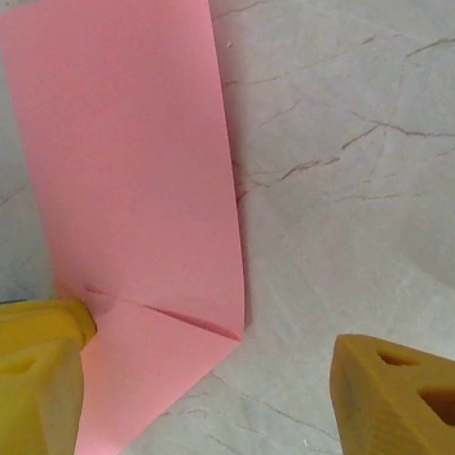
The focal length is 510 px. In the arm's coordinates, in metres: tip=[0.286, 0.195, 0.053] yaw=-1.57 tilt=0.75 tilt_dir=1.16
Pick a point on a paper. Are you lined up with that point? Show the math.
Paper: pixel (126, 148)
Going straight down, the gripper lands at: (318, 291)
Offset right in the picture ≈ -0.066 m
Offset up in the picture ≈ 0.031 m
Picture right, in the arm's axes = (cos(yaw), sin(yaw)) = (cos(-1.57), sin(-1.57)) = (0.001, -1.000)
Picture up, in the arm's axes = (-sin(yaw), cos(yaw)) = (1.000, 0.001)
Move = offset right · picture right + offset up · picture up = -0.066 · (0.001, -1.000) + 0.031 · (1.000, 0.001) = (0.031, 0.066) m
Goal = tip + move = (0.286, 0.195) + (0.031, 0.066) = (0.317, 0.261) m
Length of the move = √(0.031² + 0.066²) = 0.073 m
Lined up (within 0.02 m)? 0.073 ≥ 0.02, so no
